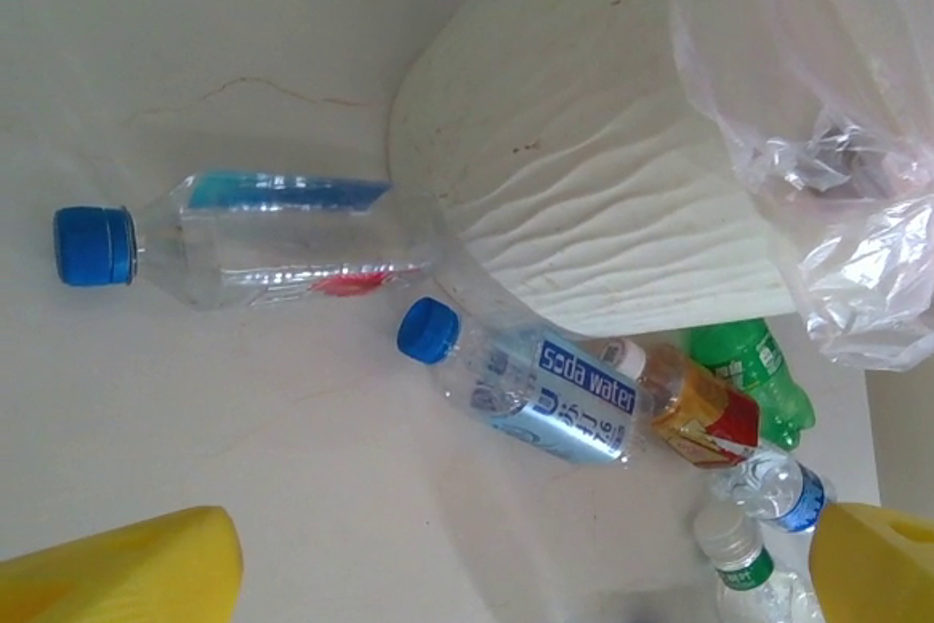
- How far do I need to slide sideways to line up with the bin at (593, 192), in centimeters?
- 2.9cm to the right, approximately.
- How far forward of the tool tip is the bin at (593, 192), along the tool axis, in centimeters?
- 18.0cm along the approach axis.
